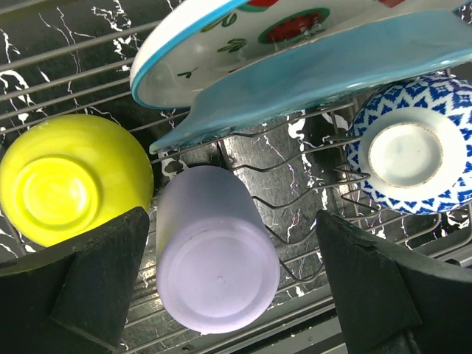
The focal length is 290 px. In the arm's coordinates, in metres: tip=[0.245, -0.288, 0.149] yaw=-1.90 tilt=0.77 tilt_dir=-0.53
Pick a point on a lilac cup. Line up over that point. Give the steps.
Lilac cup: at (214, 258)
Where the gripper would land: (233, 216)
Offset right in the image ≈ -0.012 m
Offset up in the image ≈ -0.016 m
Image right, in the arm's axes = (cos(yaw), sin(yaw)) = (cos(-1.90), sin(-1.90)) = (-0.323, -0.946)
Image up, in the arm's axes = (-sin(yaw), cos(yaw)) = (0.946, -0.323)
Move = offset right × image right + offset up × image up = -0.012 × (-0.323, -0.946) + (-0.016) × (0.946, -0.323) = (-0.011, 0.017) m
New position = tip + move = (0.245, -0.288) + (-0.011, 0.017) = (0.234, -0.271) m
Distance to move = √((-0.011)² + 0.017²) = 0.02025 m
Lined up to begin with (within 0.02 m)? 0.02025 ≥ 0.02, so no
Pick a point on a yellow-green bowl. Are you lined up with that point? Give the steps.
Yellow-green bowl: at (67, 178)
Where the gripper would land: (233, 216)
Offset right in the image ≈ -0.098 m
Offset up in the image ≈ 0.015 m
Image right, in the arm's axes = (cos(yaw), sin(yaw)) = (cos(-1.90), sin(-1.90)) = (-0.323, -0.946)
Image up, in the arm's axes = (-sin(yaw), cos(yaw)) = (0.946, -0.323)
Move = offset right × image right + offset up × image up = -0.098 × (-0.323, -0.946) + 0.015 × (0.946, -0.323) = (0.046, 0.088) m
New position = tip + move = (0.245, -0.288) + (0.046, 0.088) = (0.291, -0.200) m
Distance to move = √(0.046² + 0.088²) = 0.099 m
Lined up (within 0.02 m)? 0.099 ≥ 0.02, so no
